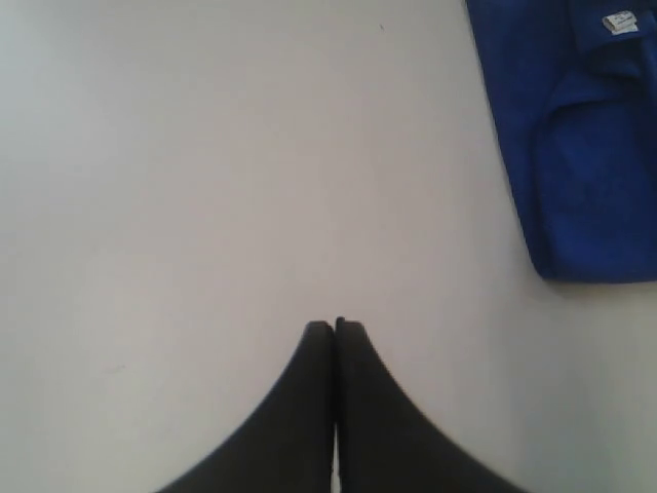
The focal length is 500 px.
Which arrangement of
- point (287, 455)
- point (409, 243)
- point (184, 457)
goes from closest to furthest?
point (287, 455) → point (184, 457) → point (409, 243)

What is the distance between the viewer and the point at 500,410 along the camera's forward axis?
0.335 m

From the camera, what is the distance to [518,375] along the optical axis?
34.3cm

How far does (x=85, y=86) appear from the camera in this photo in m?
0.394

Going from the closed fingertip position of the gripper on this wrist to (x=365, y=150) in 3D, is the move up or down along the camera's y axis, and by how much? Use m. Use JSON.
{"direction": "up", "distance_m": 0.089}

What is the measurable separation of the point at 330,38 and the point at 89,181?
219 millimetres

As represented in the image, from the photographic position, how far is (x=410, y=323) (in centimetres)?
35.1

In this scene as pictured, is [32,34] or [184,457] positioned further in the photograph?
[32,34]

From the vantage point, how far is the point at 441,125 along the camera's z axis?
0.402 meters

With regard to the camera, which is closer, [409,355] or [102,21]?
[409,355]

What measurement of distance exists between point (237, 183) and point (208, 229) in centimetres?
4.1

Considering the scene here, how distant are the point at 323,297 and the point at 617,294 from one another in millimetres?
211

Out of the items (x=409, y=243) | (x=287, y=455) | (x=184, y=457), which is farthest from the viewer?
(x=409, y=243)

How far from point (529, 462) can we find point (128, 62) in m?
0.407

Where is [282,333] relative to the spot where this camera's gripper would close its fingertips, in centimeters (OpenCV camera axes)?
(-3.1, 4.3, 22.4)

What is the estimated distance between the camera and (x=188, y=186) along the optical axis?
0.373m

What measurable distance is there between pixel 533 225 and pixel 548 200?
2.1 centimetres

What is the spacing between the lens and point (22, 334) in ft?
1.099

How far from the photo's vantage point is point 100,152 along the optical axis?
1.240ft

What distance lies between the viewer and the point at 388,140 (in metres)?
0.395

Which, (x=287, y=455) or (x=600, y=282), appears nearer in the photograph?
(x=287, y=455)

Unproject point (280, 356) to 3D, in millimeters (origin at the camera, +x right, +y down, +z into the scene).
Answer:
(-31, 89, 338)

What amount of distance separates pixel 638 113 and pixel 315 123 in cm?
24.7

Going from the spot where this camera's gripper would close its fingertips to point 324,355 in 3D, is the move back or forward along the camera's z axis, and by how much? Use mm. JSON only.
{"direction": "back", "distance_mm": 23}

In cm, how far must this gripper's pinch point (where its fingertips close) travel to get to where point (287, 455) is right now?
5.3

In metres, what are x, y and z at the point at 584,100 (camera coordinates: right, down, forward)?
(0.199, -0.095, 0.394)

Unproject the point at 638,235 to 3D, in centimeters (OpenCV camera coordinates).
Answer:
(22.4, 0.9, 36.7)
